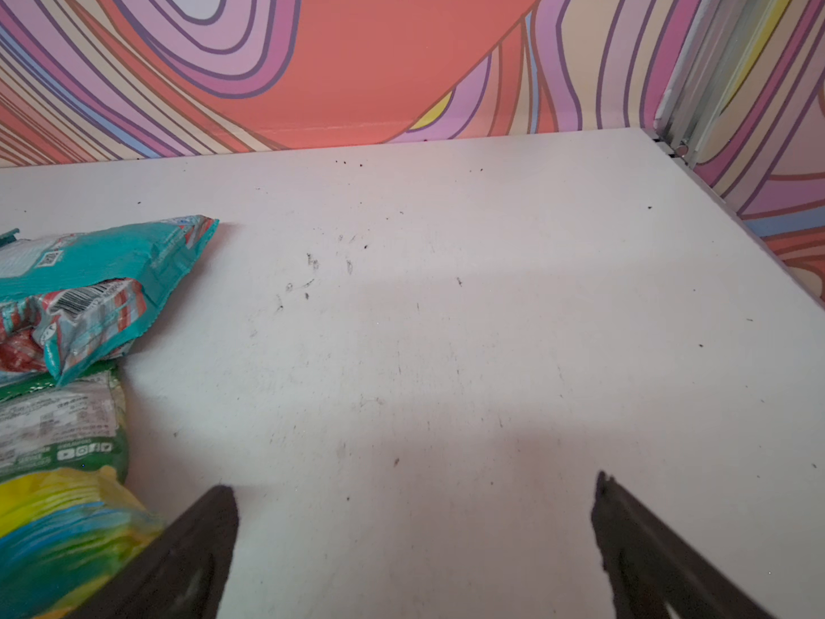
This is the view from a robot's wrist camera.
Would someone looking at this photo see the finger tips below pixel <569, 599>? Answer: no
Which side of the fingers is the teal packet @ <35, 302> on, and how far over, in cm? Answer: left 17.6cm
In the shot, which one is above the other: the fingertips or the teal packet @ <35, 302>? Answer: the teal packet @ <35, 302>
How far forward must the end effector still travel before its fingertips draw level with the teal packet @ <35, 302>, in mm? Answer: approx. 100mm
